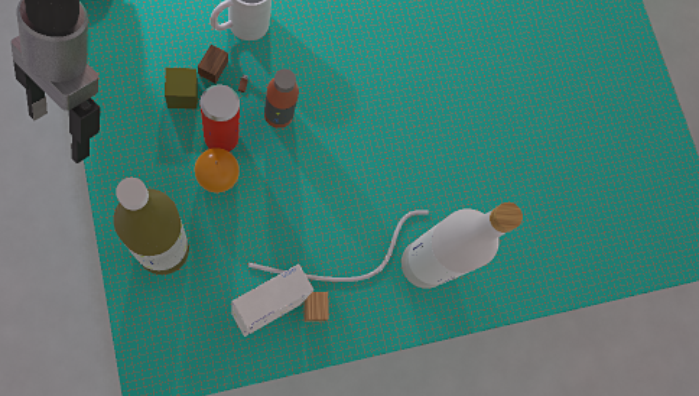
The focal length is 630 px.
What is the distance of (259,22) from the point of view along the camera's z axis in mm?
978

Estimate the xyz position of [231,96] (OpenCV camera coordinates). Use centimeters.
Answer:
(-15.9, -13.7, 84.7)

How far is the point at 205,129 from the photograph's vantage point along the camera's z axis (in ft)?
2.916

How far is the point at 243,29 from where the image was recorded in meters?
0.991

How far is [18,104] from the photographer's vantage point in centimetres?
153.7

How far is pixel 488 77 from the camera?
1082 mm

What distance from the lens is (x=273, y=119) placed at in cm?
96.0

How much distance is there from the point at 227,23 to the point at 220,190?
0.274 meters

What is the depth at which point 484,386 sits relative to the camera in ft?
5.114

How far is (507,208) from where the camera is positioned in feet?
2.264

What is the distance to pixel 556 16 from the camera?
113.9 cm

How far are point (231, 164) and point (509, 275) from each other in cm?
46.0

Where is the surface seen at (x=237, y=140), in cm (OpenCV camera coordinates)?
(-17.2, -8.7, 95.5)

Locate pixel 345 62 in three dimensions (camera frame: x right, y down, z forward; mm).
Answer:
(-8, -219, 1042)
